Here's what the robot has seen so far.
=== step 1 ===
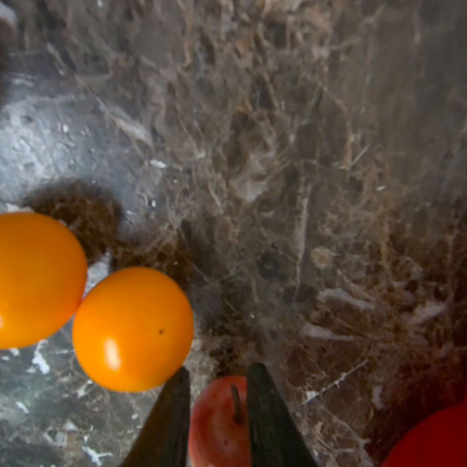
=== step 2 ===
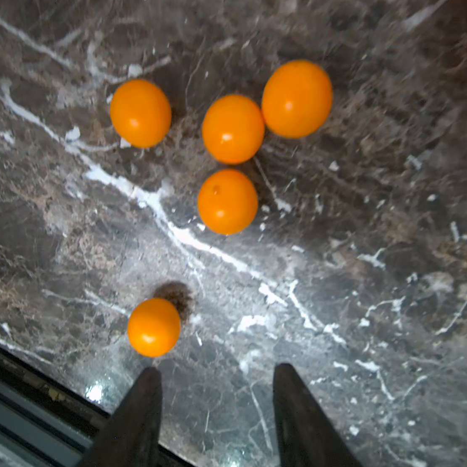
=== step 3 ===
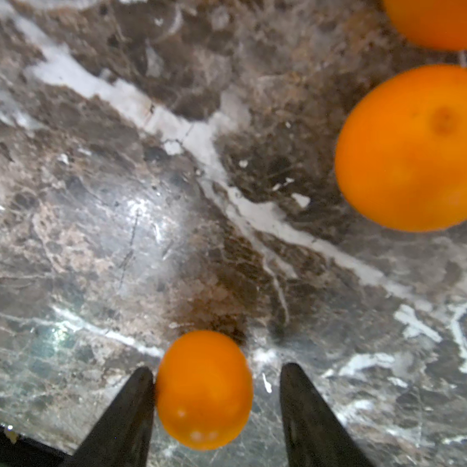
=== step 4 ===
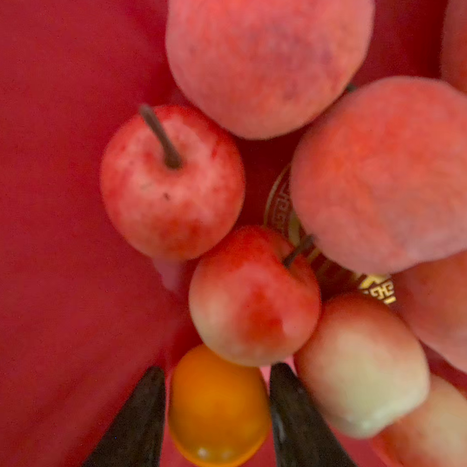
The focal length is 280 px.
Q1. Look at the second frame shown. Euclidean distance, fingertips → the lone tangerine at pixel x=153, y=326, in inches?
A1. approx. 3.3 inches

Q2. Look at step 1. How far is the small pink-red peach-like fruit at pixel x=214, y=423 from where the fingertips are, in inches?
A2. approx. 0.4 inches

